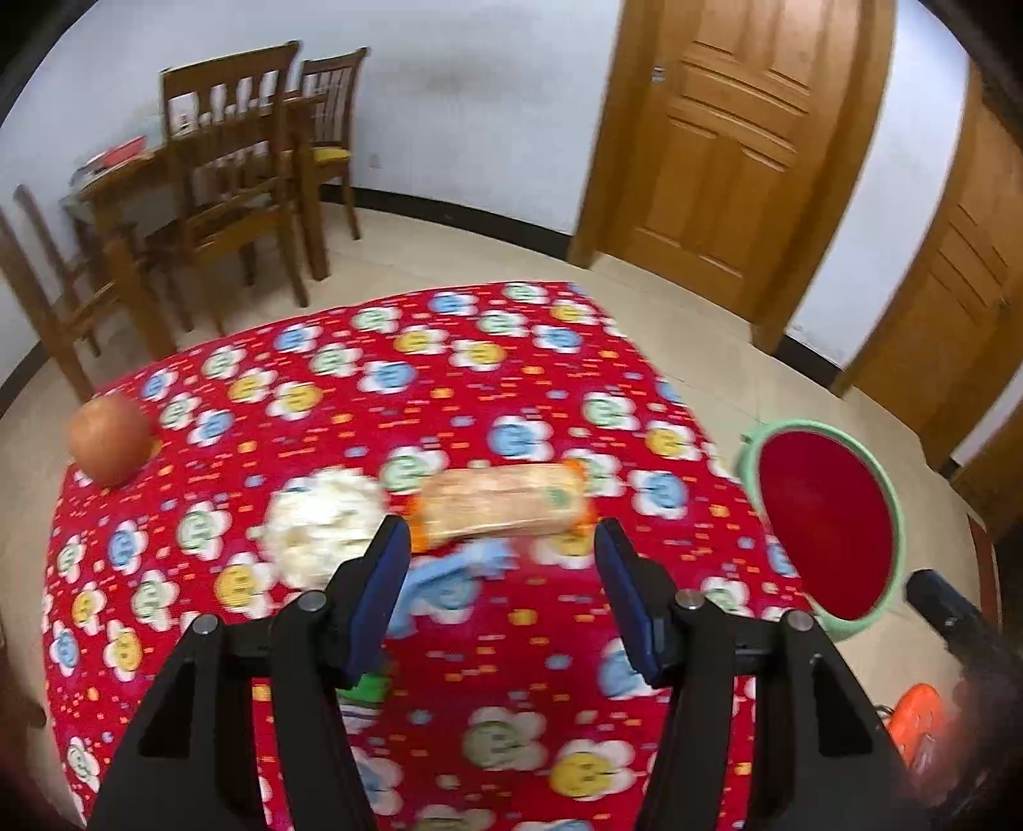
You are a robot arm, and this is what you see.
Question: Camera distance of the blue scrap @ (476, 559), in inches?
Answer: about 7.2 in

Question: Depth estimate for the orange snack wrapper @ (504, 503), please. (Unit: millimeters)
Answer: about 202 mm

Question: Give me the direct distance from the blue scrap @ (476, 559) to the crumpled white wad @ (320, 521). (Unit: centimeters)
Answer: about 7.7 cm

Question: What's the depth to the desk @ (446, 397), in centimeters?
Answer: about 27.5 cm

